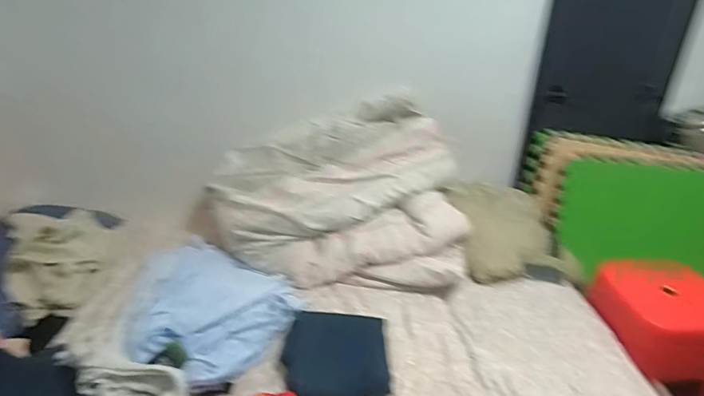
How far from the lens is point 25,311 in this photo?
1.210 metres

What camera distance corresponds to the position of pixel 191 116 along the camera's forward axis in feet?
5.531

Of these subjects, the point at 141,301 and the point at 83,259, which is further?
the point at 83,259

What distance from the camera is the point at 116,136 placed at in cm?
151.1

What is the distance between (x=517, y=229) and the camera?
1449 mm

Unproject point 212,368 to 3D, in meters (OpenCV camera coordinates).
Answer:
(-0.329, 0.402, 1.071)

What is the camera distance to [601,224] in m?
1.666

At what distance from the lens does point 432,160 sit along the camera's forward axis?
1.539 m

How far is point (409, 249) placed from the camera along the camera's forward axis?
140.3 centimetres

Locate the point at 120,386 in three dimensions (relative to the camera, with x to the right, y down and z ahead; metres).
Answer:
(-0.508, 0.415, 0.998)

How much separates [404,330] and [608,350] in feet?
1.710

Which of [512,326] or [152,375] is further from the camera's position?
[512,326]

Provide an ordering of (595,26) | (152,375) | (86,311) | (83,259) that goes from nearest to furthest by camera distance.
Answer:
(152,375) → (86,311) → (83,259) → (595,26)

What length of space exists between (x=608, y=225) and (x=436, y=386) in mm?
990

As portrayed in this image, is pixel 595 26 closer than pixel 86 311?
No

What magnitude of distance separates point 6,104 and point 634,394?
1762 millimetres

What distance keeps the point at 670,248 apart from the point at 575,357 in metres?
0.726

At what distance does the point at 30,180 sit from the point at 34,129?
16.1cm

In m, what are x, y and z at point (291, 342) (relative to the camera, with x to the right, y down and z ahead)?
(-0.156, 0.375, 1.176)

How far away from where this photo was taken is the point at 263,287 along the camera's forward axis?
51.94 inches

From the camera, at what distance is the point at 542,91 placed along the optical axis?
166.0 cm

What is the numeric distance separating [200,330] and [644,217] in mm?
1509

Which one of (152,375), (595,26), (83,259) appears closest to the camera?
(152,375)
